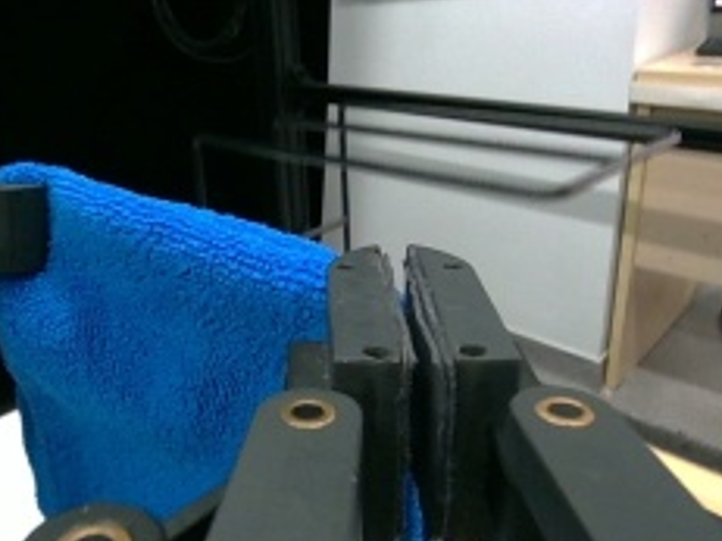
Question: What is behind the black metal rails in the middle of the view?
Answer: A plain white panel is behind the black metal rails.

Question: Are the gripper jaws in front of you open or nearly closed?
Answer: Nearly closed

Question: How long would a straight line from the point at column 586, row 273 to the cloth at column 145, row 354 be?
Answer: 1.48 m

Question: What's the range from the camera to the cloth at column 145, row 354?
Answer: 0.17 m

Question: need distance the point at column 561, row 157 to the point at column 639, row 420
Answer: 0.60 m

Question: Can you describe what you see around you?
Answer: Dark gripper jaws are in the foreground, with a fuzzy blue cloth stretched out to the left. Behind them is a black metal rack with thin rails. Further back there is a white panel and some light wooden furniture on a grey floor, with a very dark area on the left.

